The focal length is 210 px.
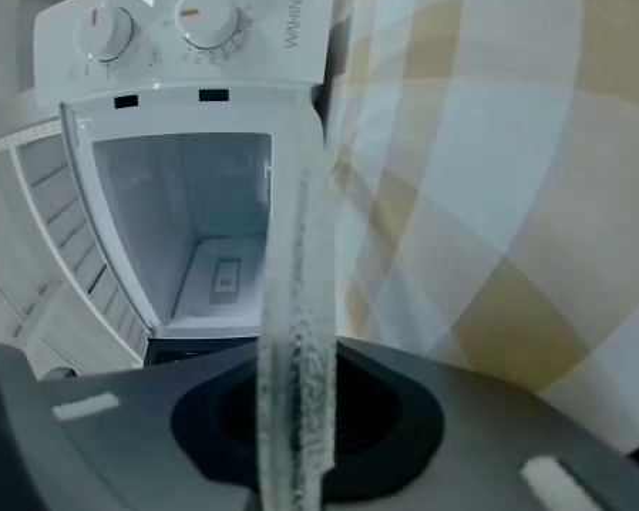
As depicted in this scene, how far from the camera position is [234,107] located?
0.475 ft

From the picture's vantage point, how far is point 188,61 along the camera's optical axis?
0.097 meters

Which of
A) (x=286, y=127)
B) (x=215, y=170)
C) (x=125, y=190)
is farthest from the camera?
(x=215, y=170)

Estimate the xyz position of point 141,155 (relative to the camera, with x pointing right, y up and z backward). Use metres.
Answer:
(-0.248, 0.131, -0.226)

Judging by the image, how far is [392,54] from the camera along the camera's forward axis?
76 millimetres

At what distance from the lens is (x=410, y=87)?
0.235 ft

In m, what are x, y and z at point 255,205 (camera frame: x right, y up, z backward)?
(-0.150, 0.114, -0.479)

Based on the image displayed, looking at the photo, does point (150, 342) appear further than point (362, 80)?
Yes

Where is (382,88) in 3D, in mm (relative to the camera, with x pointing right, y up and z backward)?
(33, 87, -91)

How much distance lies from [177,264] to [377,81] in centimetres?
41.7

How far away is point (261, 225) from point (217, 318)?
0.253 metres

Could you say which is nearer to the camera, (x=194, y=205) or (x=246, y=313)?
(x=246, y=313)

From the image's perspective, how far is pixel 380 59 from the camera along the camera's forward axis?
3.37 inches

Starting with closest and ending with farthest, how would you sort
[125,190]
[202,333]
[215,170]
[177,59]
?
[177,59]
[125,190]
[202,333]
[215,170]

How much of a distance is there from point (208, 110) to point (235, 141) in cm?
28.2

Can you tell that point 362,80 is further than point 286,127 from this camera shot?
No

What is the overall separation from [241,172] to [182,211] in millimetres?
149

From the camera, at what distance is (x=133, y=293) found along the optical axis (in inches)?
9.39

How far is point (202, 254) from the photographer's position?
17.55 inches

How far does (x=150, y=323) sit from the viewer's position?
0.914 feet

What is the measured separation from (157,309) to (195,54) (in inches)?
12.64

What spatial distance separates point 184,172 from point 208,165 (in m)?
0.054

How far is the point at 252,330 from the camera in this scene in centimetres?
32.3
